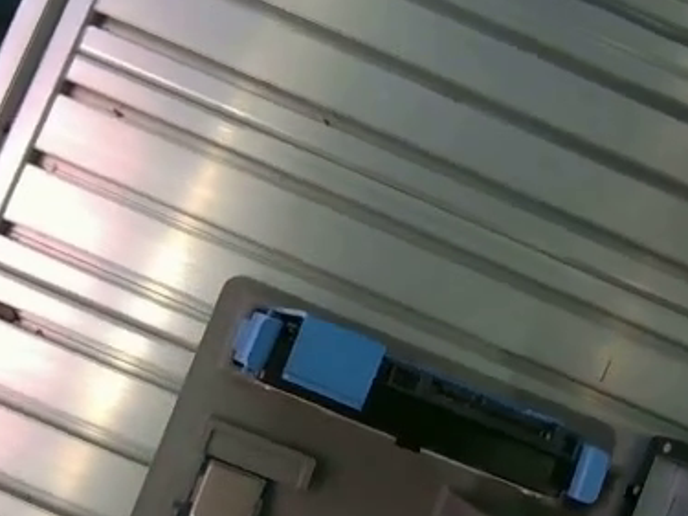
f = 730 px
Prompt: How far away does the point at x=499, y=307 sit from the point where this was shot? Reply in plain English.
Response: Relative to the camera, the point at x=499, y=307 sits at a depth of 38.9 centimeters.

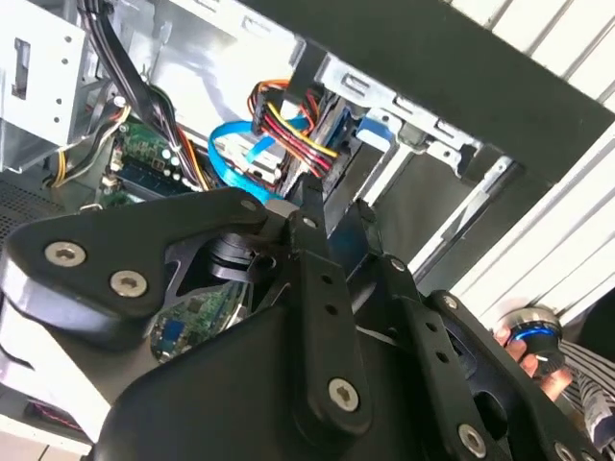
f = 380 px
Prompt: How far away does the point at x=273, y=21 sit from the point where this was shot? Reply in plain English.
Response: Relative to the camera, the point at x=273, y=21 sits at a depth of 14.6 centimeters.

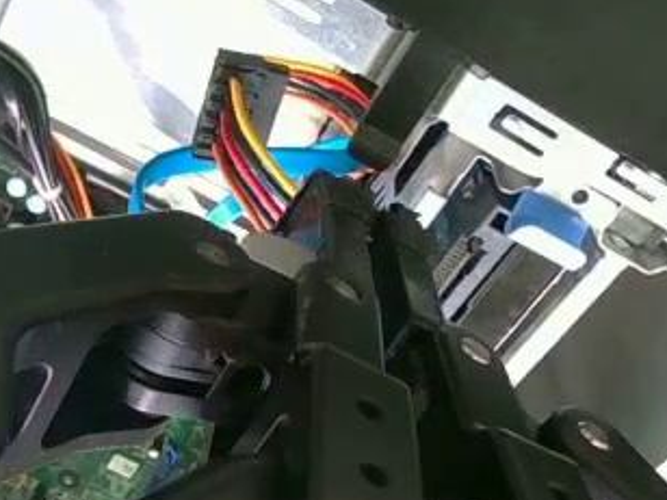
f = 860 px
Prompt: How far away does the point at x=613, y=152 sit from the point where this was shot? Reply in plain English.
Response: Relative to the camera, the point at x=613, y=152 sits at a depth of 15.4 centimeters.

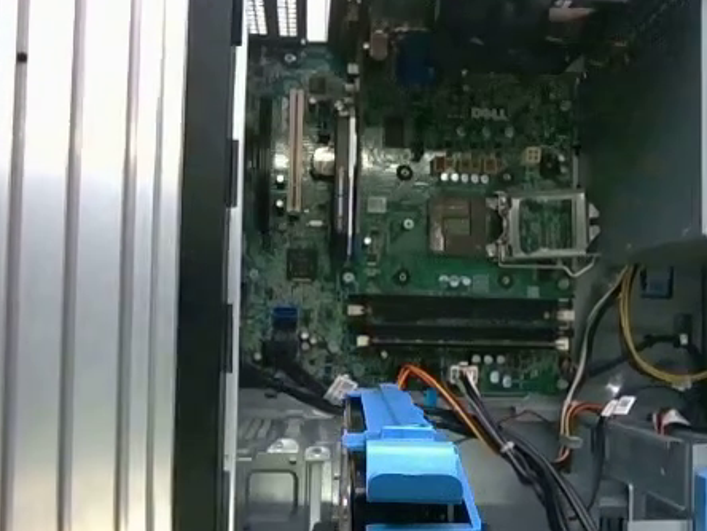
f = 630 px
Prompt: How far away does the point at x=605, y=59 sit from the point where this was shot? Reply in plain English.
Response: Relative to the camera, the point at x=605, y=59 sits at a depth of 42.3 centimeters.

